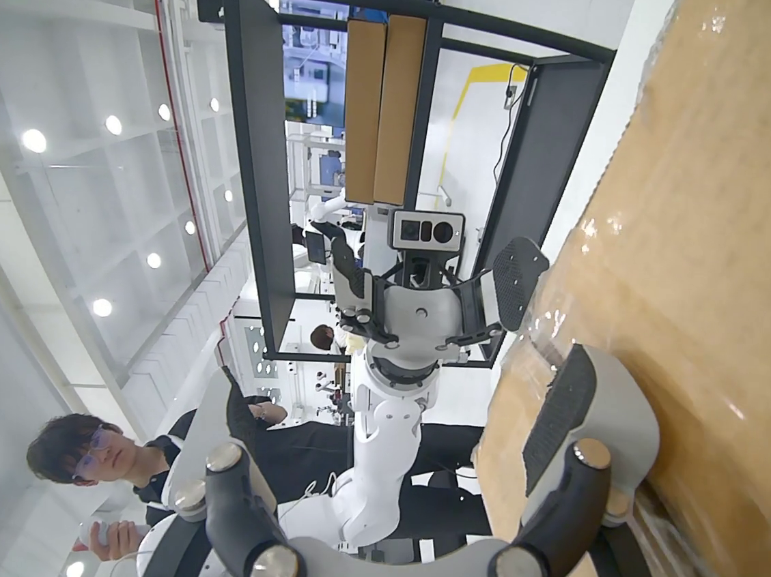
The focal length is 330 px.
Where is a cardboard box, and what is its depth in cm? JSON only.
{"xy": [367, 39], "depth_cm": 52.4}
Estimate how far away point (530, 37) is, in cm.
50.5
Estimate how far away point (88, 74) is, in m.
3.053
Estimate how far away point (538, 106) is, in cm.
80.6
